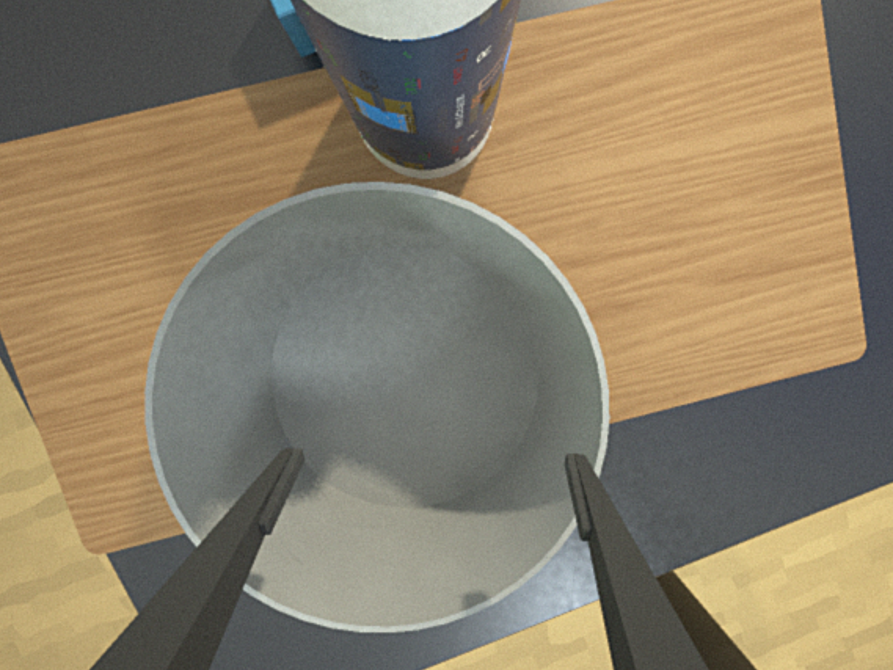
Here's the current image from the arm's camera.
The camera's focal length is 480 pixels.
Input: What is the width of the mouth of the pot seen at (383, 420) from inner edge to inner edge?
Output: 14.4 cm
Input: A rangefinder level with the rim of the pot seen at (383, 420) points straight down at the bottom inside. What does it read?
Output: 8.5 cm
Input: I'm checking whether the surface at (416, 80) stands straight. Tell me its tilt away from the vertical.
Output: 0°
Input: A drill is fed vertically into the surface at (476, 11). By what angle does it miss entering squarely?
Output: 90°
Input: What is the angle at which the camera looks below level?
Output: 87°
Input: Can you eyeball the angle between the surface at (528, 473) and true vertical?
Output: 5°
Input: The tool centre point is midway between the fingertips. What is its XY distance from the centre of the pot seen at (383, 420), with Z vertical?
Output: 1.7 cm
